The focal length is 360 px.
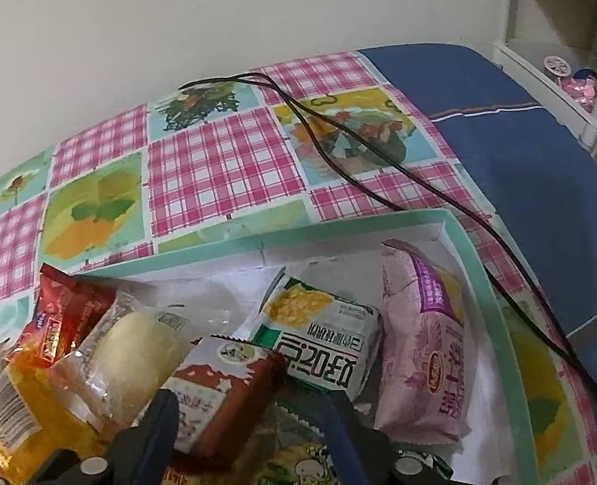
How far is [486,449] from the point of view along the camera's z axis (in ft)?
0.498

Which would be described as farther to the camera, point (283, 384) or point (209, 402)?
point (283, 384)

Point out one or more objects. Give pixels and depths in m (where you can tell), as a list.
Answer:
- brown-and-white packet (223, 399): 0.131 m
- green-rimmed white box (481, 276): 0.188 m
- pink packet (427, 354): 0.147 m
- green-white corn packet (322, 335): 0.174 m
- black cable (424, 183)
- barcode (25, 416): 0.113 m

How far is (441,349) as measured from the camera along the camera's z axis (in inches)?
5.87

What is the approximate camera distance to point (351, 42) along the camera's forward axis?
16.01 inches

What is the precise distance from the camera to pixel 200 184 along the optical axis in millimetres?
281

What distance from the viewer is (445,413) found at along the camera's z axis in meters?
0.143

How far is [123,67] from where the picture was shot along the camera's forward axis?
345 millimetres

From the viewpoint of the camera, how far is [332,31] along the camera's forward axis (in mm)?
390

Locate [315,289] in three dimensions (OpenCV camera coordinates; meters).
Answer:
(0.009, 0.026, 0.198)

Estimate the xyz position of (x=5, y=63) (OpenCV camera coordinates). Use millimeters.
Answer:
(-322, -234, 276)

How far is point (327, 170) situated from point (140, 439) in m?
0.238

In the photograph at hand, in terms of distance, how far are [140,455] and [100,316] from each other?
15.2 cm

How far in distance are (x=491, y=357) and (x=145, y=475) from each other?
18.2cm

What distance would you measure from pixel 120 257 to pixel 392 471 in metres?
0.248

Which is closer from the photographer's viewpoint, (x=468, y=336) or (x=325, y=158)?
(x=468, y=336)

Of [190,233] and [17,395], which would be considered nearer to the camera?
[17,395]

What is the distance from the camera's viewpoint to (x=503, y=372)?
0.532ft
